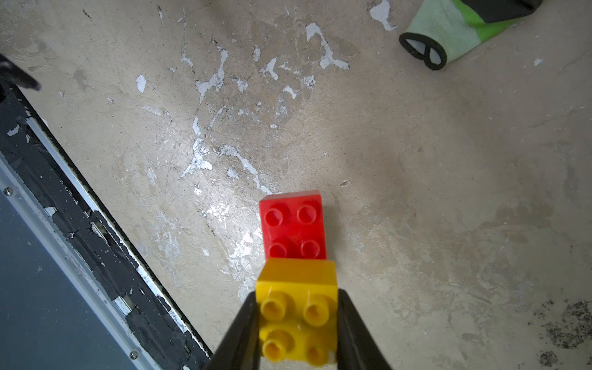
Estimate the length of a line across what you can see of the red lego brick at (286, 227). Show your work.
True size ≈ 3.2 cm
Edge pixels: (262, 230), (323, 224)
Apparent size = √((323 - 262)² + (230 - 224)²) = 61 px
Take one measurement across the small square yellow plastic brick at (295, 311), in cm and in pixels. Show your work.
True size ≈ 2.9 cm
Edge pixels: (259, 311), (336, 312)
Apparent size = √((336 - 259)² + (312 - 311)²) = 77 px
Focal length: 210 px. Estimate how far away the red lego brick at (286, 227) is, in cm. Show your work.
Distance = focal length × true size / apparent size = 210 × 3.2 / 61 = 11.0 cm
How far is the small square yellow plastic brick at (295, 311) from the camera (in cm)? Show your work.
Distance = focal length × true size / apparent size = 210 × 2.9 / 77 = 7.9 cm
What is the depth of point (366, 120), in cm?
22.7
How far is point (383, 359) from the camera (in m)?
0.06
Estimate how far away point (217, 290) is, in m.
0.26
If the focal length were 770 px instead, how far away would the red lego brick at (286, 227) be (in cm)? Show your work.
Distance = focal length × true size / apparent size = 770 × 3.2 / 61 = 40.4 cm
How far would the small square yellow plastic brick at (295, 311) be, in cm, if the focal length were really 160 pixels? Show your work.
Distance = focal length × true size / apparent size = 160 × 2.9 / 77 = 6.0 cm
